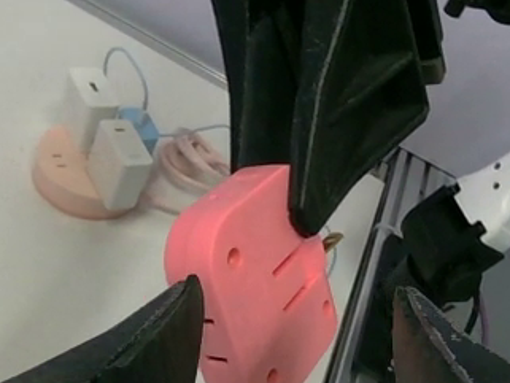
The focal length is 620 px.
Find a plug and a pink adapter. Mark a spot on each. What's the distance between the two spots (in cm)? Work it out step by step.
Plug: pixel (89, 104), depth ≈ 53.0 cm
Pink adapter: pixel (269, 305), depth ≈ 17.9 cm
Difference in the image plane ≈ 22.2 cm
Depth difference = 53.0 - 17.9 = 35.1 cm
Straight-line distance = sqrt(difference in the image plane^2 + depth difference^2) = sqrt(22.2^2 + 35.1^2) = 41.5 cm
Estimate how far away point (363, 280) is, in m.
0.67
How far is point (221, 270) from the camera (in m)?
0.16
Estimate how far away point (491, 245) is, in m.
0.54
